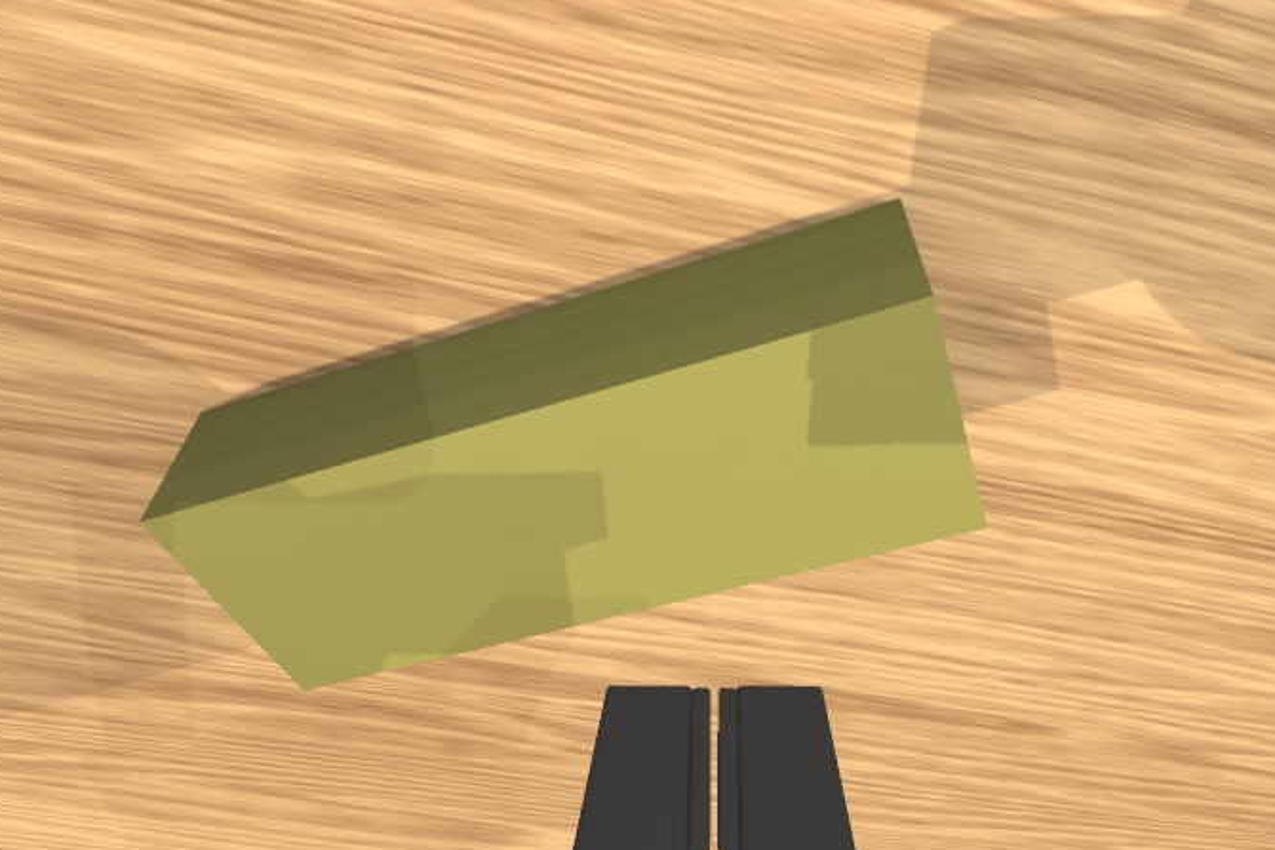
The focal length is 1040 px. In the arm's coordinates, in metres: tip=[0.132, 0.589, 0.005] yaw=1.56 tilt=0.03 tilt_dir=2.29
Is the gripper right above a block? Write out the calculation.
Block: pixel (585, 459)
Where the gripper would land: (707, 468)
Gap right in the picture ≈ -0.016 m
Gap up in the picture ≈ 0.002 m
Picture right, in the arm's axes = (cos(yaw), sin(yaw)) = (cos(1.56), sin(1.56)) = (0.011, 1.000)
Picture up, in the arm's axes = (-sin(yaw), cos(yaw)) = (-1.000, 0.011)
Move = gap right × picture right + gap up × picture up = -0.016 × (0.011, 1.000) + 0.002 × (-1.000, 0.011) = (-0.002, -0.016) m
Goal = tip + move = (0.132, 0.589) + (-0.002, -0.016) = (0.130, 0.573) m
Length of the move = √((-0.002)² + (-0.016)²) = 0.016 m
Lined up (within 0.02 m)? 0.016 < 0.02, so yes
